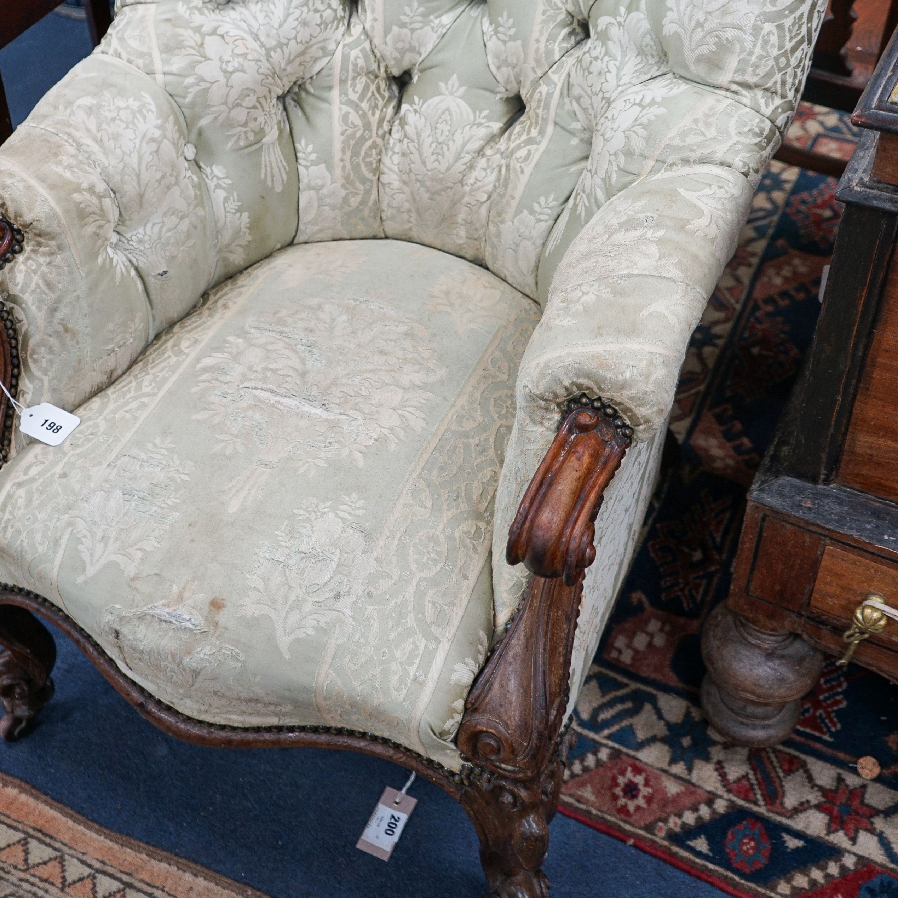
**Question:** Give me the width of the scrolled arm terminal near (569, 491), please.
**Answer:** 6 cm

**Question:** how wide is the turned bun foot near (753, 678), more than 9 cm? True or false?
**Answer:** true

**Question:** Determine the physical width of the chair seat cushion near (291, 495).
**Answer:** 50 cm

